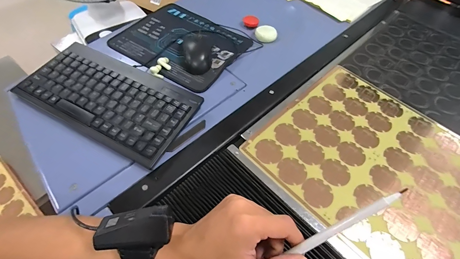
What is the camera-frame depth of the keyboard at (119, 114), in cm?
42.1
